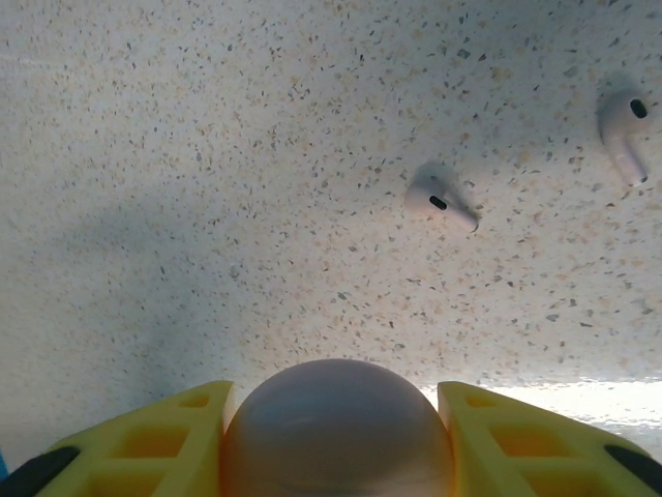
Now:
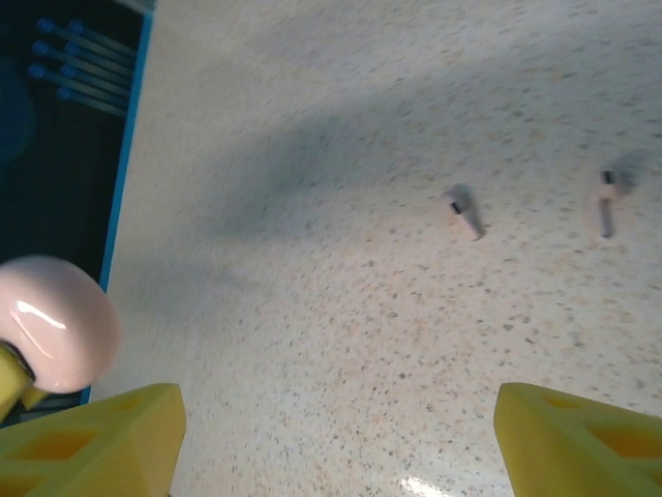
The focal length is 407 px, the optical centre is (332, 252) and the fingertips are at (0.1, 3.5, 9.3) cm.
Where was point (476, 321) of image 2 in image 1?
[509, 322]
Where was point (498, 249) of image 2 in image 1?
[504, 231]
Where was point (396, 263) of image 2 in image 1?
[376, 286]
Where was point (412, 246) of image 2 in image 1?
[388, 260]
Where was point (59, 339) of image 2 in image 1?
out of view
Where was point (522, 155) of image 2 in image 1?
[491, 106]
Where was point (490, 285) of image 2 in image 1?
[511, 276]
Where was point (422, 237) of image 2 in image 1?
[397, 245]
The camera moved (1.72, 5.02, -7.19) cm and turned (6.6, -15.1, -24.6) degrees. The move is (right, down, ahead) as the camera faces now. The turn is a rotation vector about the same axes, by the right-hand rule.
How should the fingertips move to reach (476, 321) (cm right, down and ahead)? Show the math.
Same point in image 1: (509, 322)
Lens distortion: small
With the camera's turn undone = (509, 322) rotated by (-6.6, 15.1, 24.6) degrees = (595, 494)
Disparity in y = 494 - 321 = 173 px
Pixels from centre = 494 - 252 = 242 px
Depth = (focal length * move down - pixels from centre * move ahead) / disparity = (407 * 5.02 - 242 * (-7.19)) / 173 = (2043.14 - (-1739.98)) / 173 = 3783.12 / 173 = 21.9 cm
Right of the camera = (x - centre x) * depth / focal length = (476 - 332) * 21.9 / 407 = 7.7 cm
Down from the camera = (y - centre y) * depth / focal length = (321 - 252) * 21.9 / 407 = 3.7 cm
Offset = (right, down, depth) - fingertips = (7.7, 3.7, 21.9) - (0.1, 3.5, 9.3) = (7.6, 0.2, 12.6) cm
Between the fingers? no
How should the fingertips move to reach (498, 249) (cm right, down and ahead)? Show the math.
Same point in image 1: (504, 231)
Lens distortion: small
With the camera's turn undone = (504, 231) rotated by (-6.6, 15.1, 24.6) degrees = (630, 390)
Disparity in y = 390 - 249 = 141 px
Pixels from centre = 390 - 252 = 138 px
Depth = (focal length * move down - pixels from centre * move ahead) / disparity = (407 * 5.02 - 138 * (-7.19)) / 141 = (2043.14 - (-992.22)) / 141 = 3035.36 / 141 = 21.5 cm
Right of the camera = (x - centre x) * depth / focal length = (498 - 332) * 21.5 / 407 = 8.8 cm
Down from the camera = (y - centre y) * depth / focal length = (249 - 252) * 21.5 / 407 = -0.2 cm
Offset = (right, down, depth) - fingertips = (8.8, -0.2, 21.5) - (0.1, 3.5, 9.3) = (8.7, -3.7, 12.2) cm
Between the fingers? no
